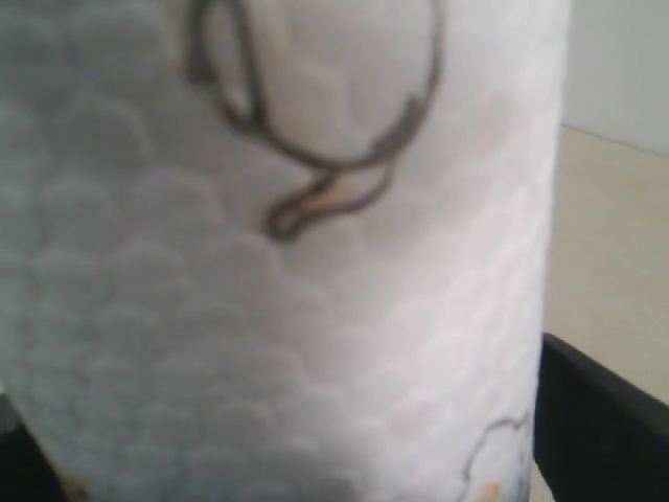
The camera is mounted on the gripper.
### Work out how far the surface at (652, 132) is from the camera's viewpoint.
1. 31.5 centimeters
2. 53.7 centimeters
2

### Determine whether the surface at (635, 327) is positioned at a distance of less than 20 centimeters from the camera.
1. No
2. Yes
1

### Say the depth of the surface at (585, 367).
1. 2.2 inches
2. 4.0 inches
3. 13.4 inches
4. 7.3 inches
2

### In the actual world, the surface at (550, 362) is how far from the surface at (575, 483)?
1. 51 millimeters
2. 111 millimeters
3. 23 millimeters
3

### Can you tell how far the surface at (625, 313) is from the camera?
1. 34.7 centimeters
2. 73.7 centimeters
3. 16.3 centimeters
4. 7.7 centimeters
1

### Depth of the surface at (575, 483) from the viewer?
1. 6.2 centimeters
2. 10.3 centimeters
2

